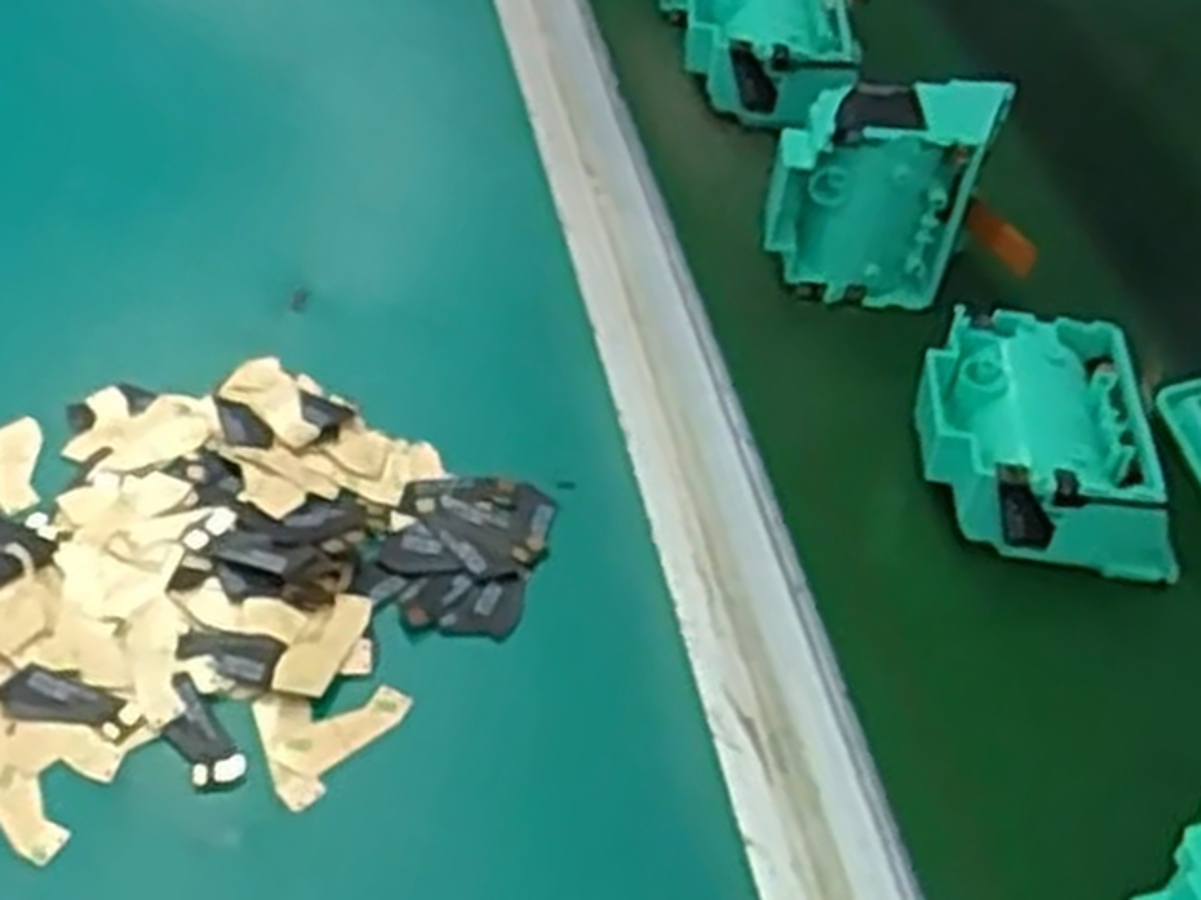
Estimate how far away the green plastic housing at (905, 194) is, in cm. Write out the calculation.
Endpoints: (784, 282), (1014, 87)
Actual size: about 10.7 cm
Apparent size = sqrt((1014 - 784)^2 + (282 - 87)^2) = 302 px
Focal length: about 1500 px
Distance = focal length * actual size / apparent size = 1500 * 10.7 / 302 = 53.1 cm
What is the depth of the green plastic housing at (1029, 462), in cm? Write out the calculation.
Endpoints: (1042, 317), (1042, 564)
Actual size: about 7.7 cm
Apparent size = 564 - 317 = 247 px
Distance = focal length * actual size / apparent size = 1500 * 7.7 / 247 = 46.8 cm
